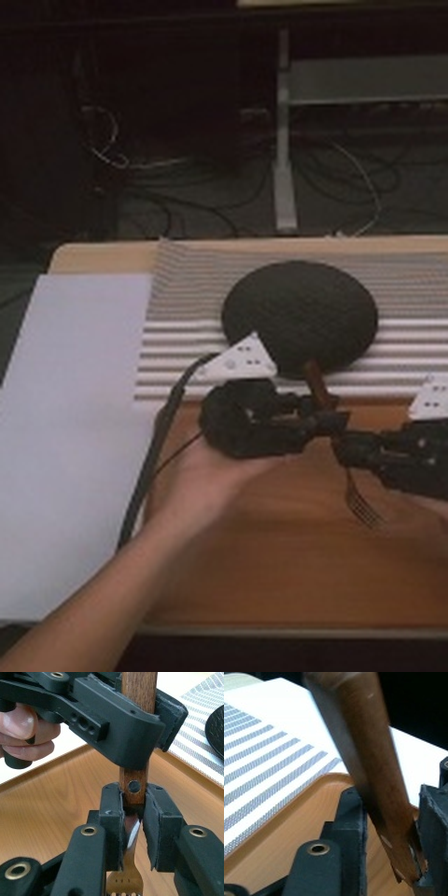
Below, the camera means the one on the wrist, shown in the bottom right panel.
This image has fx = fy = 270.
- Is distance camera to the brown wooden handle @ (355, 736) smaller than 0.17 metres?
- yes
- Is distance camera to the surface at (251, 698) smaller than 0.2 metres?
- no
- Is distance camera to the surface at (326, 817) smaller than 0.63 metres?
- yes
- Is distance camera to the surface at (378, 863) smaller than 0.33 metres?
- yes
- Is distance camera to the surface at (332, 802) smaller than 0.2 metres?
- no
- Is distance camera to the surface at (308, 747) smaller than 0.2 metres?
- no
